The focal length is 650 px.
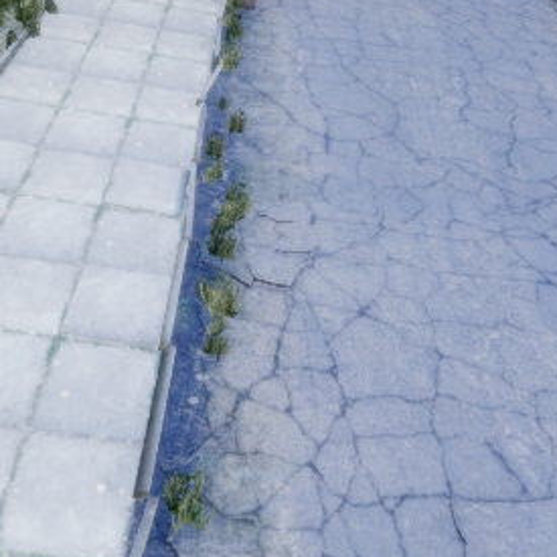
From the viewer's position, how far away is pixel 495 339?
289 inches

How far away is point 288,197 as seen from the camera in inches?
330

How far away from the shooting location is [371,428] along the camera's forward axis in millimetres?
6192

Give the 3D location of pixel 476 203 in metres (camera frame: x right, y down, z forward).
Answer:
(2.72, -1.07, 9.11)

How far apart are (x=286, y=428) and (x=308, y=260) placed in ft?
7.49

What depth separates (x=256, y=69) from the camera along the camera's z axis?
10658 mm

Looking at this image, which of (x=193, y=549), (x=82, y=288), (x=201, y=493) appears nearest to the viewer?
(x=193, y=549)

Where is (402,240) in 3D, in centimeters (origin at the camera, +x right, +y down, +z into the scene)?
(153, -51, 823)

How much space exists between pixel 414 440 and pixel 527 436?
118 centimetres

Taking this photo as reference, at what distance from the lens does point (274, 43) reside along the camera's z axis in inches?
452

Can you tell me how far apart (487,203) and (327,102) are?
9.88 feet

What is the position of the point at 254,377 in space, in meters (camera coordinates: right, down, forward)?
(-0.25, 0.94, 6.31)

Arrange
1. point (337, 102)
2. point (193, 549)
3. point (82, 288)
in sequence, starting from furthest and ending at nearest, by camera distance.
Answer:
1. point (337, 102)
2. point (82, 288)
3. point (193, 549)

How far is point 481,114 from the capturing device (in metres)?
11.0

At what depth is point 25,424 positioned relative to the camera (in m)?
5.50

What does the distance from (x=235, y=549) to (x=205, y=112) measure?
619 centimetres

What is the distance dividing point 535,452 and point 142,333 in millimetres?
3909

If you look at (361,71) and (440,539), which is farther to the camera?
(361,71)

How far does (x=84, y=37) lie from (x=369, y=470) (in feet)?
27.2

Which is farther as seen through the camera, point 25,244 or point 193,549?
point 25,244

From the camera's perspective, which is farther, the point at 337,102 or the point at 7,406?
the point at 337,102

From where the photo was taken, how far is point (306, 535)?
17.6ft

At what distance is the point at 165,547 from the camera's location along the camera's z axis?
5.05 meters
